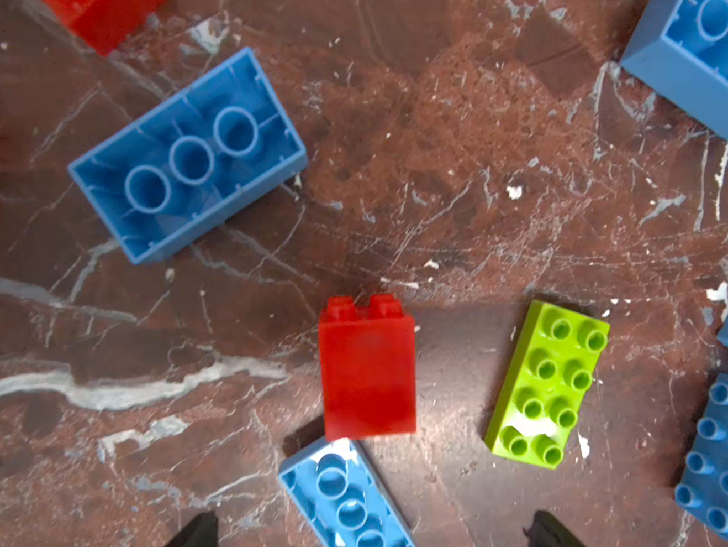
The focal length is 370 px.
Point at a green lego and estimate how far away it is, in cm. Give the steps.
Position in the image: (547, 383)
Edges: (520, 460), (572, 311)
Apparent size = sqrt((572 - 520)**2 + (460 - 311)**2) = 158 px
True size ~ 6.2 cm
Distance from the camera = focal length * true size / apparent size = 370 * 6.2 / 158 = 14.5 cm
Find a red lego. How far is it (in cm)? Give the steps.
Position in the image: (368, 372)
Edges: (321, 369), (415, 364)
Apparent size = sqrt((415 - 321)**2 + (369 - 364)**2) = 94 px
True size ~ 3.1 cm
Distance from the camera = focal length * true size / apparent size = 370 * 3.1 / 94 = 12.2 cm
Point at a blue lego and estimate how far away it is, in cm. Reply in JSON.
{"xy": [348, 521], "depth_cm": 15.7}
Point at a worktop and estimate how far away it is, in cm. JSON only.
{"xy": [475, 165], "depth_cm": 14.6}
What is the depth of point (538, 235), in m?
0.154
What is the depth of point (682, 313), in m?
0.167
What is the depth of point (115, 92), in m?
0.129
